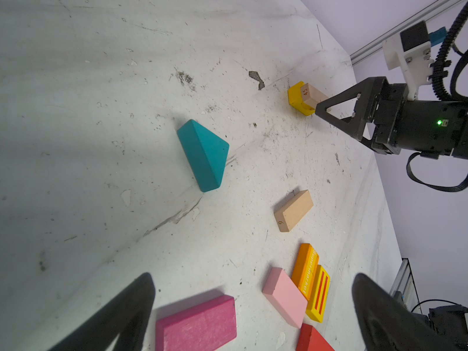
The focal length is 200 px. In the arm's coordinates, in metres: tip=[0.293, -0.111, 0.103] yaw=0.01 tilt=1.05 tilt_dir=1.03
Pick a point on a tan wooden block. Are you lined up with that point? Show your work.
Tan wooden block: at (288, 216)
Spot straight below the gripper: (175, 274)
Offset right in the image ~ 0.132 m
Offset up in the image ~ 0.056 m
Image right, in the arm's axes = (cos(yaw), sin(yaw)) = (cos(0.01), sin(0.01)) = (1.000, 0.010)
Image up, in the arm's axes = (-sin(yaw), cos(yaw)) = (-0.010, 1.000)
Move = offset right * image right + offset up * image up = 0.132 * (1.000, 0.010) + 0.056 * (-0.010, 1.000) = (0.131, 0.057) m
New position = tip + move = (0.293, -0.111) + (0.131, 0.057) = (0.424, -0.054) m
Distance to move = sqrt(0.131**2 + 0.057**2) = 0.143 m
Lined up (within 0.02 m)? 0.143 >= 0.02, so no
